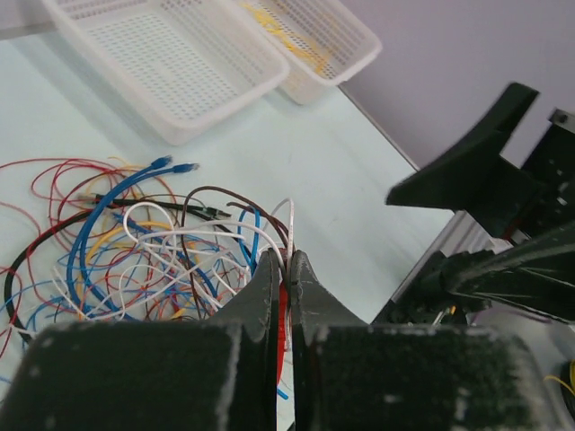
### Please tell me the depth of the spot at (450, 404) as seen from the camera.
29 millimeters.

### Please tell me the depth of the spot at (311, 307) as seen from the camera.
87 millimeters.

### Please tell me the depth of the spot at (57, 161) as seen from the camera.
482 millimeters.

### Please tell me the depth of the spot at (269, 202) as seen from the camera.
590 millimeters.

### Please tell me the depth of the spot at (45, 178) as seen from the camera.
466 millimeters.

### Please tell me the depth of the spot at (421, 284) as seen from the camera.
610 millimeters.

